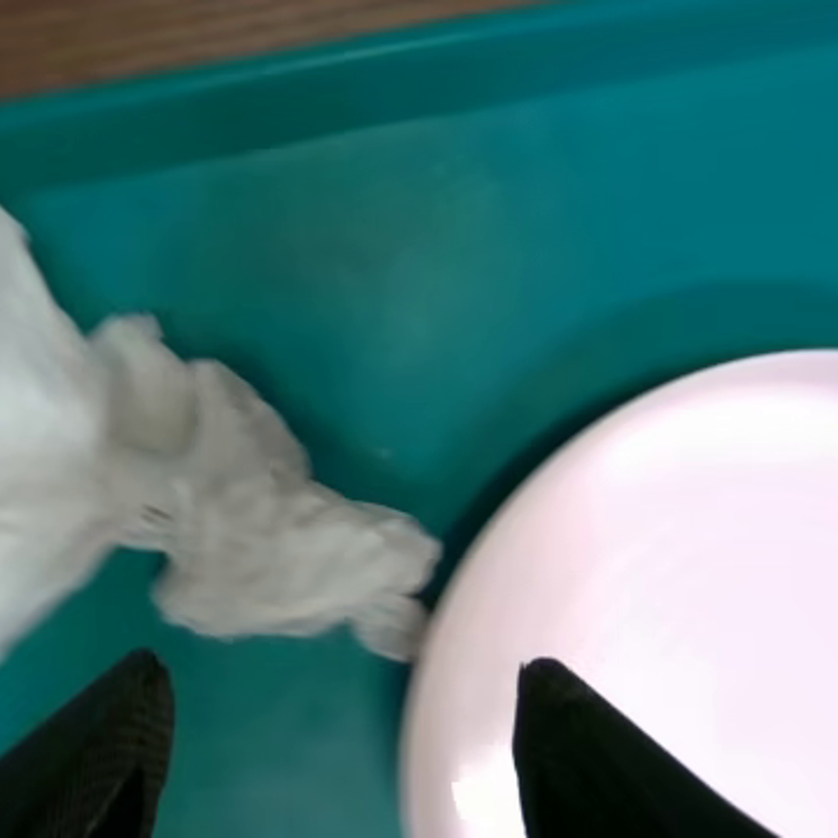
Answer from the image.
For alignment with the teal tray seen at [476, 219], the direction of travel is right.
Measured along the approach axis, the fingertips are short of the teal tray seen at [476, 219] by 11.3 cm.
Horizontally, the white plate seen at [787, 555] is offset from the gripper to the right.
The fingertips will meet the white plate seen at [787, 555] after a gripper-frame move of 11.1 cm right, 4.1 cm down and 8.5 cm forward.
